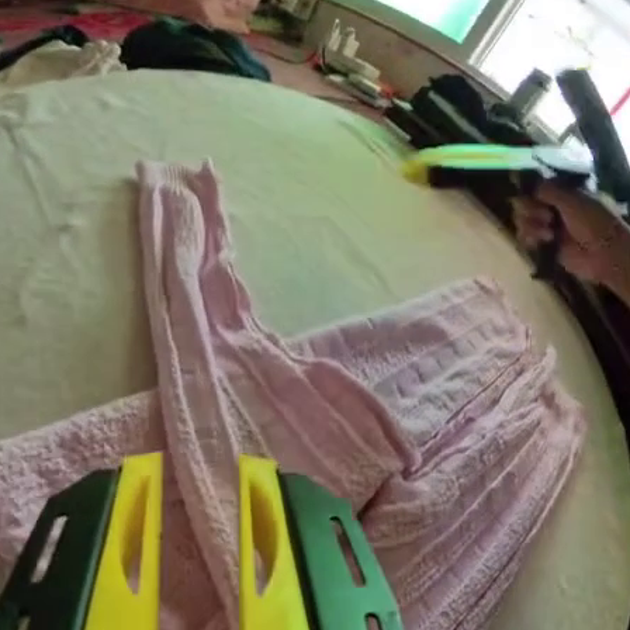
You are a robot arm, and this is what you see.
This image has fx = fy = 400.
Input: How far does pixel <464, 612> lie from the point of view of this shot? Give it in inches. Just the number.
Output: 8
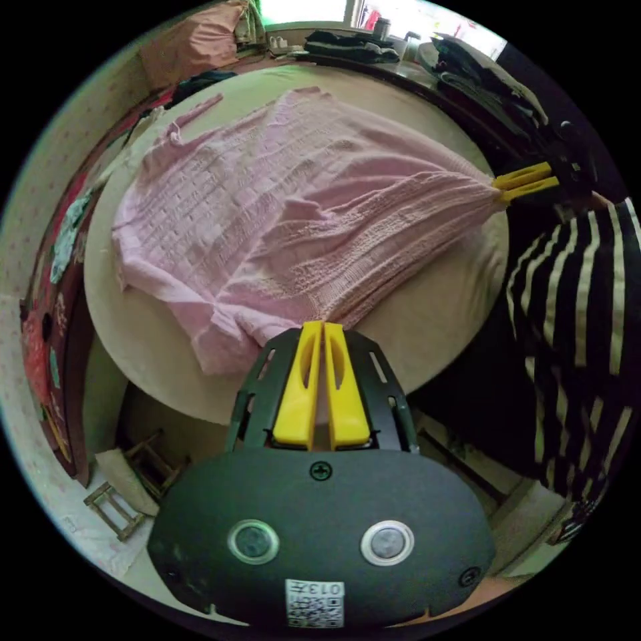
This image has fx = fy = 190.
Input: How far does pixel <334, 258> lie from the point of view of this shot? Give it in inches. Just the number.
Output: 9
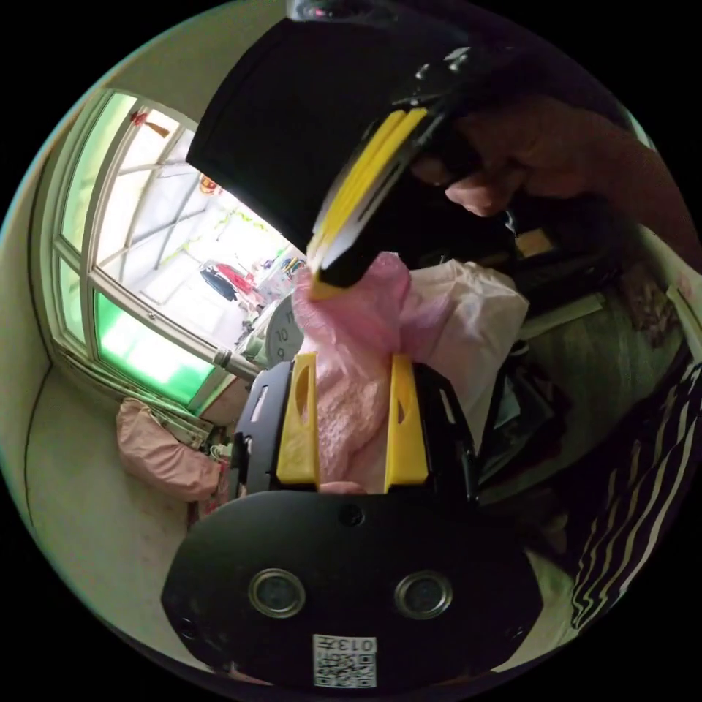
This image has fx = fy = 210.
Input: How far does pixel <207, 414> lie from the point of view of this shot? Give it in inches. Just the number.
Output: 69
